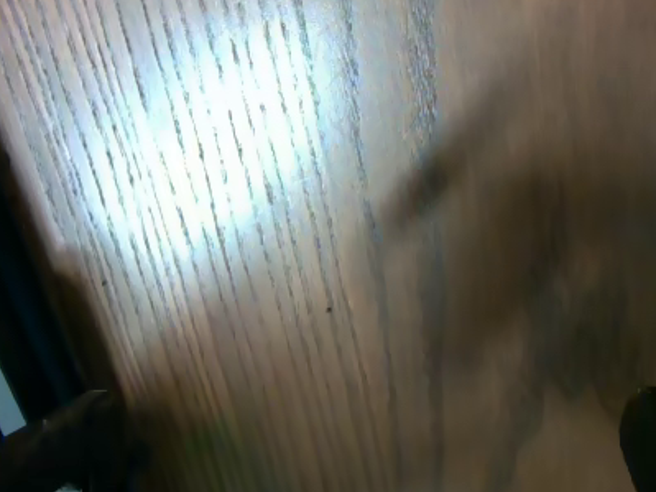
**Compare the depth of the spot at column 27, row 214 and the spot at column 323, row 229. Which is farther?**
The spot at column 27, row 214

**I want the one farther from the camera, the spot at column 405, row 280 or the spot at column 452, row 120.**
The spot at column 405, row 280

**what depth is the spot at column 96, row 58 at
(in cm)**
15.7 cm

**So how far away from us is the spot at column 433, row 247 in this picture? (in cm)**
15.2 cm

